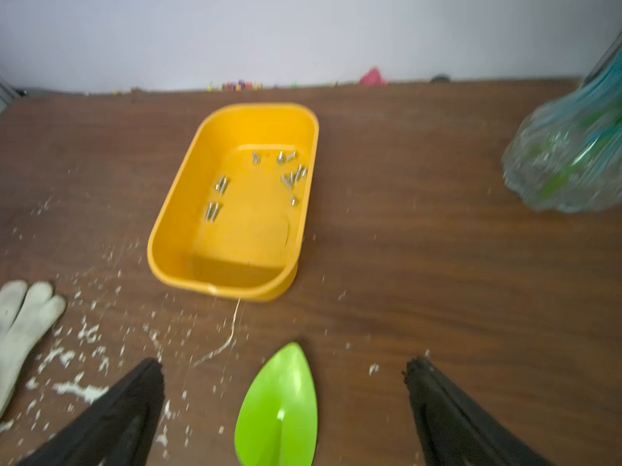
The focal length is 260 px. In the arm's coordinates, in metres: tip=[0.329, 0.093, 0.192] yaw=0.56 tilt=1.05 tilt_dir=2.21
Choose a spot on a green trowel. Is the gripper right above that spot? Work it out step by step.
Green trowel: at (276, 424)
Going straight down, the gripper lands at: (308, 399)
Offset right in the image ≈ -0.032 m
Offset up in the image ≈ -0.019 m
Image right, in the arm's axes = (cos(yaw), sin(yaw)) = (cos(0.56), sin(0.56)) = (0.847, 0.531)
Image up, in the arm's axes = (-sin(yaw), cos(yaw)) = (-0.531, 0.847)
Move = offset right * image right + offset up * image up = -0.032 * (0.847, 0.531) + (-0.019) * (-0.531, 0.847) = (-0.017, -0.033) m
Goal = tip + move = (0.329, 0.093) + (-0.017, -0.033) = (0.312, 0.060) m
Distance to move = sqrt((-0.017)^2 + (-0.033)^2) = 0.037 m
Lined up (within 0.02 m)? 0.037 >= 0.02, so no
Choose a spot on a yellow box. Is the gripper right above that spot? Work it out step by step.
Yellow box: at (232, 256)
Going straight down, the gripper lands at: (308, 399)
Offset right in the image ≈ -0.088 m
Offset up in the image ≈ 0.144 m
Image right, in the arm's axes = (cos(yaw), sin(yaw)) = (cos(0.56), sin(0.56)) = (0.847, 0.531)
Image up, in the arm's axes = (-sin(yaw), cos(yaw)) = (-0.531, 0.847)
Move = offset right * image right + offset up * image up = -0.088 * (0.847, 0.531) + 0.144 * (-0.531, 0.847) = (-0.151, 0.075) m
Goal = tip + move = (0.329, 0.093) + (-0.151, 0.075) = (0.178, 0.168) m
Distance to move = sqrt((-0.151)^2 + 0.075^2) = 0.169 m
Lined up (within 0.02 m)? 0.169 >= 0.02, so no
